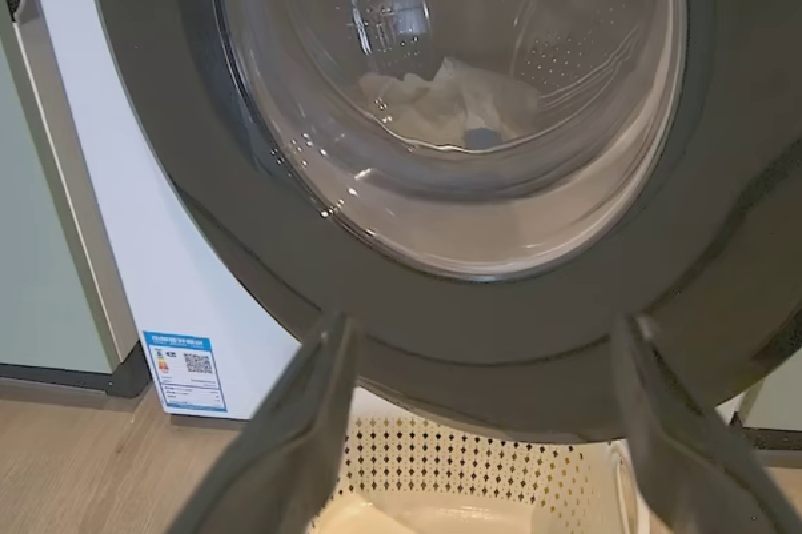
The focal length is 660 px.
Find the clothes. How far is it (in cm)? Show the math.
Pixel: (453, 107)
Edge pixels: (362, 93), (534, 114)
Span in the image = sqrt((534 - 362)^2 + (114 - 93)^2) = 173 px
True span: about 13.1 cm
Depth = focal length * true span / span in the image = 660 * 13.1 / 173 = 50.0 cm
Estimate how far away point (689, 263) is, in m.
0.296
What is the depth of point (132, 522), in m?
0.637
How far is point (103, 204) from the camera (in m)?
0.551
